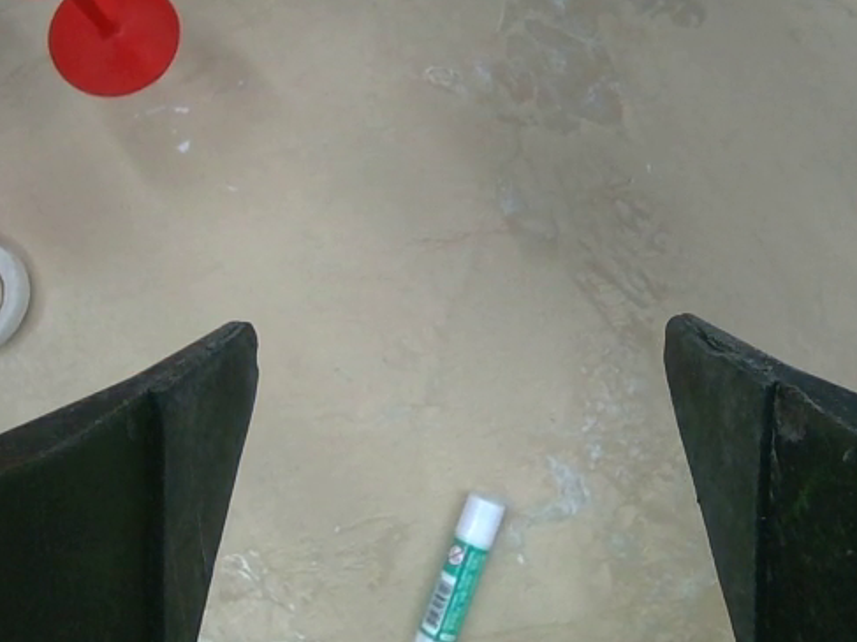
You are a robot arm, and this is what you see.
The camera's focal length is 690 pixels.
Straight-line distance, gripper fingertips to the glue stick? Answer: 223 millimetres.
